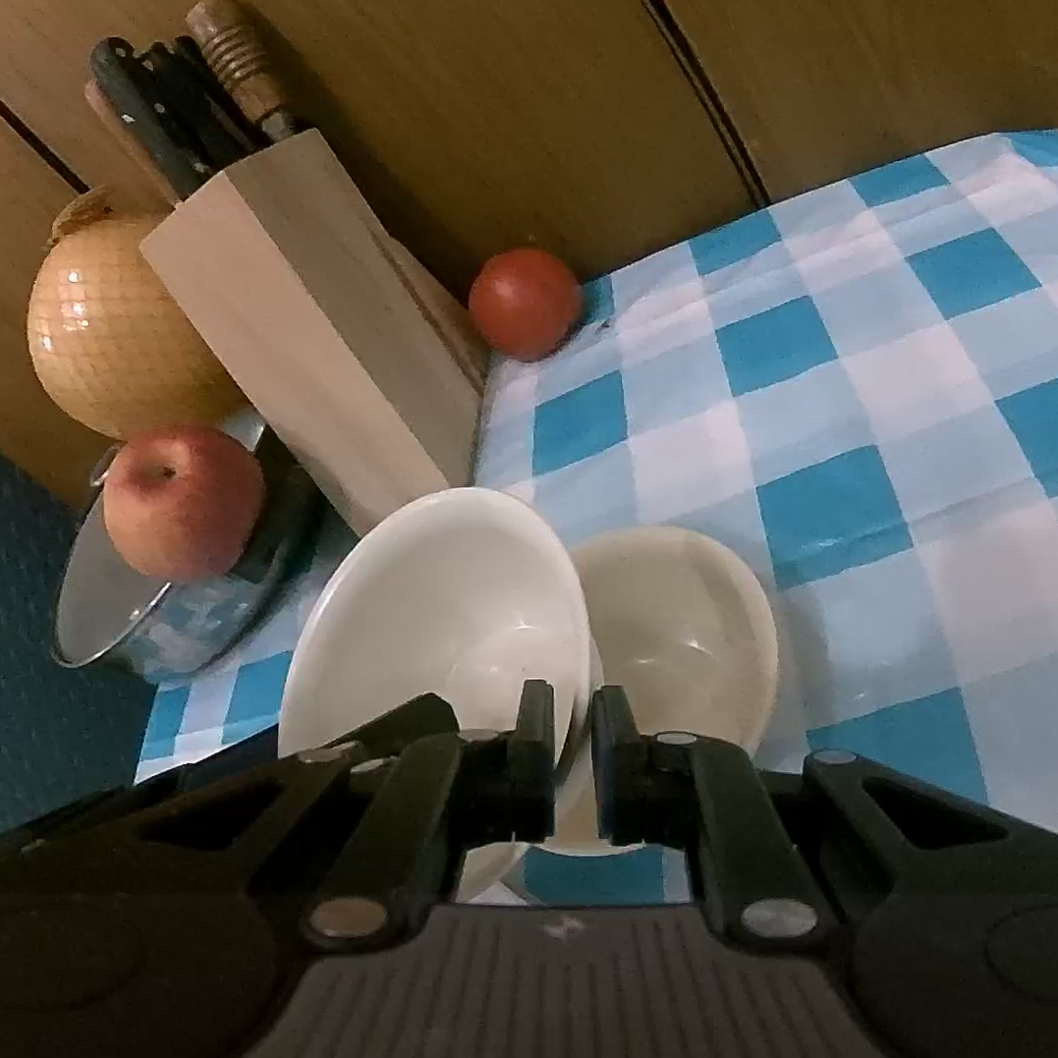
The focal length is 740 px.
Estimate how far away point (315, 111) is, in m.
0.371
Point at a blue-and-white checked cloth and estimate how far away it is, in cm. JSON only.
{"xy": [1049, 574], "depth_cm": 21.7}
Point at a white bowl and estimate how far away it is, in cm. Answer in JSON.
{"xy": [679, 613], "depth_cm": 25.0}
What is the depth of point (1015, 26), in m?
0.301
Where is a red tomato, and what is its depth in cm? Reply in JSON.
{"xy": [526, 303], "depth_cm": 41.1}
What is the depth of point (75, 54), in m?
0.309
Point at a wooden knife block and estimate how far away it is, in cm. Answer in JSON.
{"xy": [357, 356], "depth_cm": 34.2}
